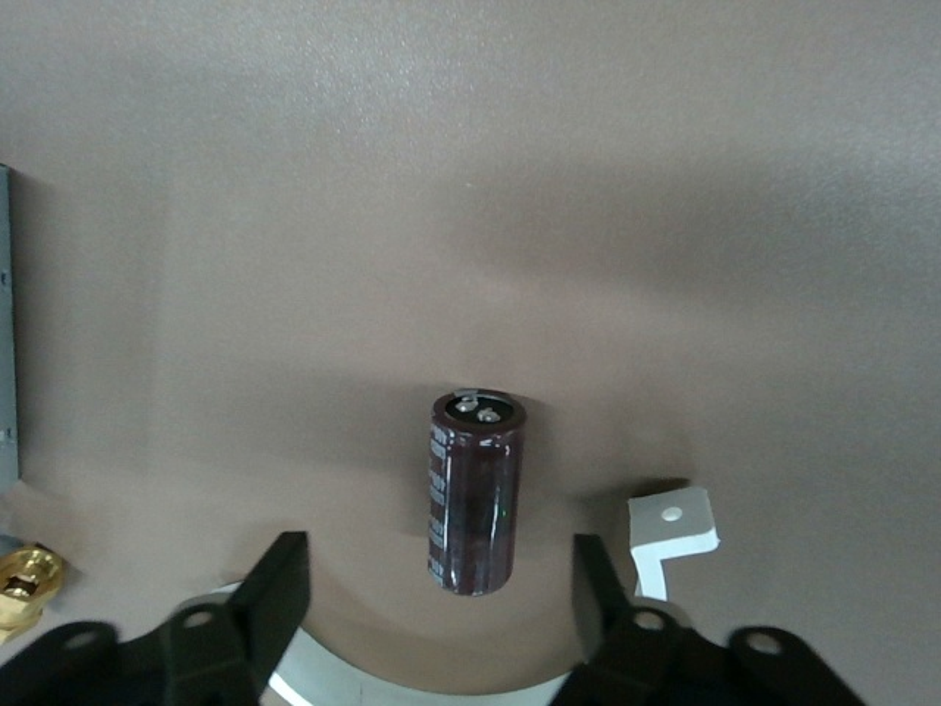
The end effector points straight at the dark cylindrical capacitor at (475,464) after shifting 1 cm to the right and 3 cm up.
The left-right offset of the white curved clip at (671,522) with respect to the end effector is 7 cm to the right.
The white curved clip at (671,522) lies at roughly 18 cm from the camera.
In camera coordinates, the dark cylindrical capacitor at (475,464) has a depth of 17 cm.
